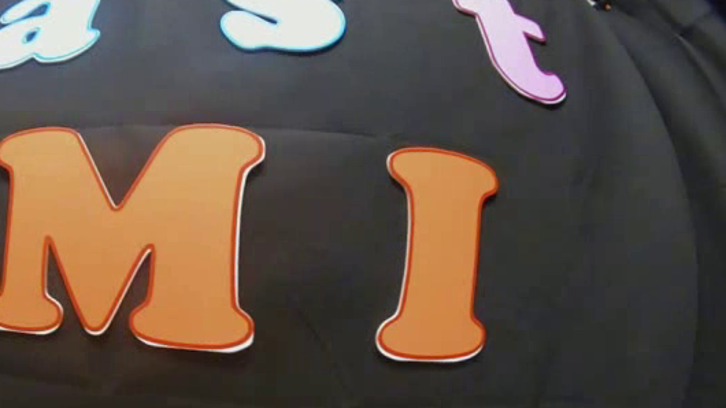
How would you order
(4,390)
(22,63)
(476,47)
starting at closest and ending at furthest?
(4,390), (22,63), (476,47)

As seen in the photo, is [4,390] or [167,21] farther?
[167,21]

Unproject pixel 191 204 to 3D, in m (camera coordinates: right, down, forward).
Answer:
(-0.193, -0.002, 0.478)

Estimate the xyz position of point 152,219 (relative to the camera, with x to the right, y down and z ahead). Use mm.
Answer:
(-236, 15, 461)

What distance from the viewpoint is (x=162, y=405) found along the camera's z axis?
421 millimetres

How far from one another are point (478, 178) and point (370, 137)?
6.18 inches

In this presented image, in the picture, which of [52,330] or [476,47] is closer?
[52,330]

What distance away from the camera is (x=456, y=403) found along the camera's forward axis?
0.520m

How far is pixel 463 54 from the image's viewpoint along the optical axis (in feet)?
2.129

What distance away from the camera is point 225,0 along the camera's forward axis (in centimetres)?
59.4

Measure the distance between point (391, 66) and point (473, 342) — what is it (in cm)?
42.1

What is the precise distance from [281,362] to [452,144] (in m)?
0.387

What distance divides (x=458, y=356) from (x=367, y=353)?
12.5 cm

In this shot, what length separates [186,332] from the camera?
0.441m

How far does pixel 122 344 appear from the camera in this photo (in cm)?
42.0

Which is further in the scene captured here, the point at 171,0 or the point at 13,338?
the point at 171,0

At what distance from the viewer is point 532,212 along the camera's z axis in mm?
608

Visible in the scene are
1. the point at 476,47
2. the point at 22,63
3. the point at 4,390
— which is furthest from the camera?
the point at 476,47

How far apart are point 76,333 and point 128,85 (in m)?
0.378

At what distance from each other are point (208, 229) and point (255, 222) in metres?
0.054

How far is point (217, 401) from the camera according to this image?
43.9cm

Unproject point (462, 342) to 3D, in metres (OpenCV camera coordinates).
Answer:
(0.137, 0.184, 0.535)

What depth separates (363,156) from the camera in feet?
1.823
